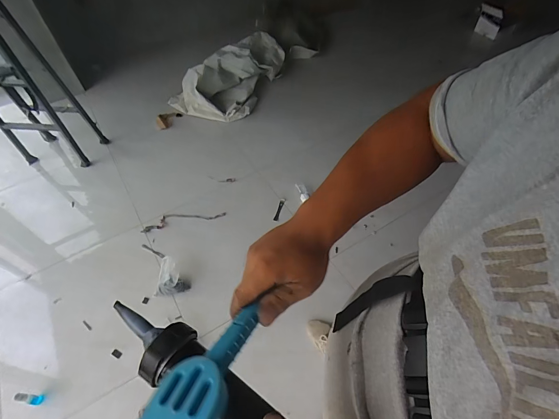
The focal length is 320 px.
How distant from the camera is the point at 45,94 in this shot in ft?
5.707

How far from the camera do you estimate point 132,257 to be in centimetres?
163.2

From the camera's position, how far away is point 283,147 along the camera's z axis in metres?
2.140

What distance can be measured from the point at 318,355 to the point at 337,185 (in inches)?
47.72

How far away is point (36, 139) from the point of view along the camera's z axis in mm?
1946

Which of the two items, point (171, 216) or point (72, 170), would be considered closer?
point (171, 216)

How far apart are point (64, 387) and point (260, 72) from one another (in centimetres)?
221.1

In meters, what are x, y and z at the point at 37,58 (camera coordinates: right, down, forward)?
(-1.207, -0.753, 1.570)

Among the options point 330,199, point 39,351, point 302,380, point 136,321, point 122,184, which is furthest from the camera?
point 122,184

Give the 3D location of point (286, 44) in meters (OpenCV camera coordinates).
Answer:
(0.055, -1.386, 2.651)

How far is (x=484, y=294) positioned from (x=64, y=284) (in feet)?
5.837

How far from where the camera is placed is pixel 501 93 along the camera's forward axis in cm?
31.2

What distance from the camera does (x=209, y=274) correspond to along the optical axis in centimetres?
159.6

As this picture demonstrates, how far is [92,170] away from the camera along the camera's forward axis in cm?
191.8

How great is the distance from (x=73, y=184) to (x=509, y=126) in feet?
8.295

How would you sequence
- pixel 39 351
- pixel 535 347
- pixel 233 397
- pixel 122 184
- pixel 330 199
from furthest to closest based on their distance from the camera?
pixel 122 184, pixel 39 351, pixel 330 199, pixel 233 397, pixel 535 347

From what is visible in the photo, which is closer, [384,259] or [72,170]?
[384,259]

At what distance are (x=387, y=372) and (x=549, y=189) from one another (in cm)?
22.2

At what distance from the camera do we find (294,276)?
1.175 feet

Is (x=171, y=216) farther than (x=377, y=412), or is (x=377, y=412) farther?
(x=171, y=216)

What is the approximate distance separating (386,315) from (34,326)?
184.7 cm

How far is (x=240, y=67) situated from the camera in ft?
7.450

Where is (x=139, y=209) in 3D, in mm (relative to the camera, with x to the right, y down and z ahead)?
(-816, -1, 1843)
